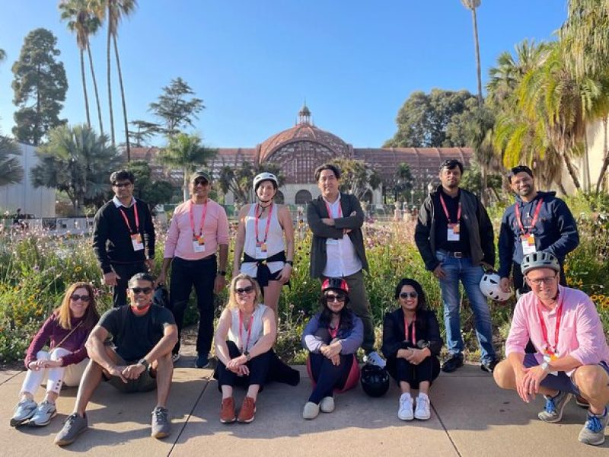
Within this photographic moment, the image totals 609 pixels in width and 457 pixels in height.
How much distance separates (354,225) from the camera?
369 centimetres

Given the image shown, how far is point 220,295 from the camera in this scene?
18.5ft

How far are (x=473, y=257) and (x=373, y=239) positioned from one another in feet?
7.72

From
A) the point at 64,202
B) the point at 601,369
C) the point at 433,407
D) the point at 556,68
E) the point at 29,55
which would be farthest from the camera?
the point at 29,55

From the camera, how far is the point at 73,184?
26141 mm

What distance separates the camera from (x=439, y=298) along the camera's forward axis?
5.08 meters

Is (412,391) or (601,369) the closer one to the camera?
(601,369)

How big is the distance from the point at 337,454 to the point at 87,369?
185 centimetres

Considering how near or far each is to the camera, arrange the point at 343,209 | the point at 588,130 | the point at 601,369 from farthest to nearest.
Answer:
the point at 588,130 → the point at 343,209 → the point at 601,369

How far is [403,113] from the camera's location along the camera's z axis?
236 ft

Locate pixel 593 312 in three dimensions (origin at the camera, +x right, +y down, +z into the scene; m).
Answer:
(1.83, 0.53, 2.65)

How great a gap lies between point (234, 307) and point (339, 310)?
2.80ft

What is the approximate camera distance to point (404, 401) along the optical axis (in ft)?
9.80

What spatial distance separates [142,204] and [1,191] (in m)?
28.3

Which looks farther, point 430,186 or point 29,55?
point 29,55

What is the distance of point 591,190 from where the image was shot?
1082 centimetres

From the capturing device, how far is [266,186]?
3.72 m

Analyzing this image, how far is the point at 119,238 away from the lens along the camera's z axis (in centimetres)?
395

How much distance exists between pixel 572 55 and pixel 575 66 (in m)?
0.24

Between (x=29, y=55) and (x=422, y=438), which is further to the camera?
(x=29, y=55)

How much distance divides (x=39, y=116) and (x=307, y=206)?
60984mm

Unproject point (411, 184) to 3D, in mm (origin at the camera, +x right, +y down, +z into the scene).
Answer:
(14223, -5821, 55562)

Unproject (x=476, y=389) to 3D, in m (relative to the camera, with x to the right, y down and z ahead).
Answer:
(1.40, 1.31, 3.40)
